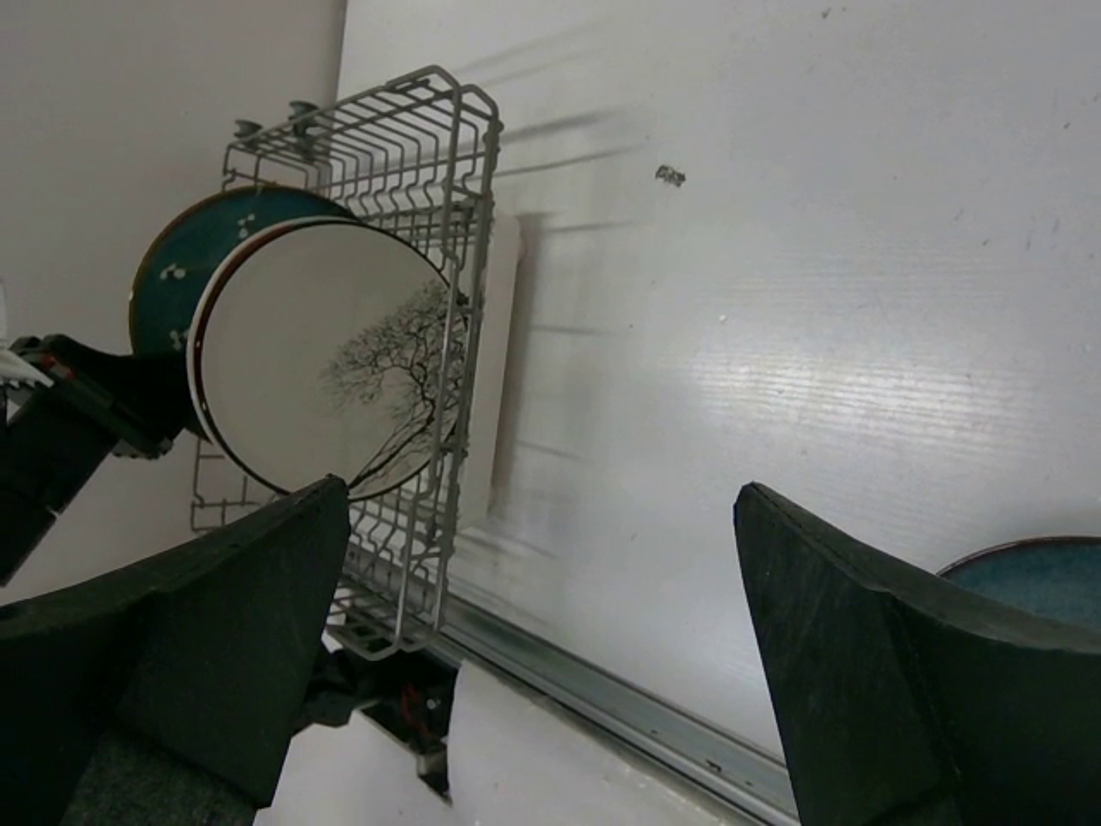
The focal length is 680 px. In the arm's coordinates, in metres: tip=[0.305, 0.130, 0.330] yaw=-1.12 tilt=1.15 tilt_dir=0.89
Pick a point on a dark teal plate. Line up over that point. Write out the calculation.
Dark teal plate: at (178, 267)
Going straight down, the gripper lands at: (943, 487)
Error right in the image ~ -0.402 m
Error up in the image ~ 0.149 m
Image right, in the arm's axes = (cos(yaw), sin(yaw)) = (cos(-1.12), sin(-1.12)) = (0.436, -0.900)
Image up, in the arm's axes = (-sin(yaw), cos(yaw)) = (0.900, 0.436)
Move = error right * image right + error up * image up = -0.402 * (0.436, -0.900) + 0.149 * (0.900, 0.436) = (-0.041, 0.427) m
New position = tip + move = (0.305, 0.130) + (-0.041, 0.427) = (0.264, 0.557) m
Length of the move = sqrt((-0.041)**2 + 0.427**2) = 0.429 m
Lined up before moving (within 0.02 m)? 0.429 >= 0.02, so no
